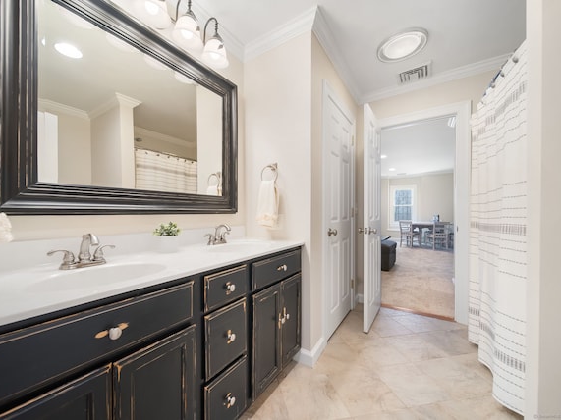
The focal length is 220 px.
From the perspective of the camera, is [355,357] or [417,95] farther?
[417,95]

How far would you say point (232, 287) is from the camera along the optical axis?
1006 millimetres

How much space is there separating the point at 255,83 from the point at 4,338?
6.37 ft

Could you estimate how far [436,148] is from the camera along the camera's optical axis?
5.09m

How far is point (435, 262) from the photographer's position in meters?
4.89

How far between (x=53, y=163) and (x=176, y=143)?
0.63 metres

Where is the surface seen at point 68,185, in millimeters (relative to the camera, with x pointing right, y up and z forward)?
(-928, 105, 917)

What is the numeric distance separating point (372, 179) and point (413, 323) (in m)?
1.48

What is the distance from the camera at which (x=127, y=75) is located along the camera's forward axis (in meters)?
1.16

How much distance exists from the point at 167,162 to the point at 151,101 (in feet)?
1.19

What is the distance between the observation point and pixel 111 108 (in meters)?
1.11

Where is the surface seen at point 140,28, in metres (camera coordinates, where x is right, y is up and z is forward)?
(-0.78, 1.00, 1.18)

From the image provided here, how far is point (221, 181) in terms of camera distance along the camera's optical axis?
1664mm

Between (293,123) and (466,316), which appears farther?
(466,316)

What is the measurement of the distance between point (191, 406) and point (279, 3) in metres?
2.25

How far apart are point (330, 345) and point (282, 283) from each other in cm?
91

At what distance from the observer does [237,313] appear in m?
1.04

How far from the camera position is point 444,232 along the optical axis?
6.94 m

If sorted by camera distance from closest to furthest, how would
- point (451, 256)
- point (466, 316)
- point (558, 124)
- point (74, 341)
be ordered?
point (74, 341) < point (558, 124) < point (466, 316) < point (451, 256)

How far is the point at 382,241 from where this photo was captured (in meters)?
4.43

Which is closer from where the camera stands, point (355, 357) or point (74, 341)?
point (74, 341)

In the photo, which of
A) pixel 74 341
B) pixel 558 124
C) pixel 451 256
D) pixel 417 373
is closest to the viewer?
pixel 74 341

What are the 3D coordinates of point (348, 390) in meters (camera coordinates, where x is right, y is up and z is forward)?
(0.41, -1.12, 1.39)
